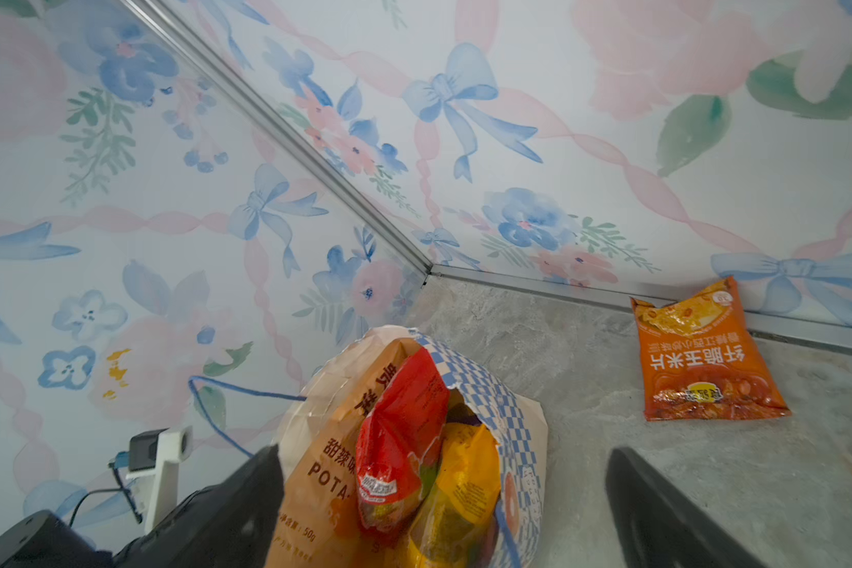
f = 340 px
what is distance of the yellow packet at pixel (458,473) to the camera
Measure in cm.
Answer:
32.7cm or so.
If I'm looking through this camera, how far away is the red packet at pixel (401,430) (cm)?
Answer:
About 34.1cm from the camera.
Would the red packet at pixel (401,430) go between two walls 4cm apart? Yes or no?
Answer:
No
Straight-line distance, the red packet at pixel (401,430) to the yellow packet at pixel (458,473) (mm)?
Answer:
The distance is about 66mm.
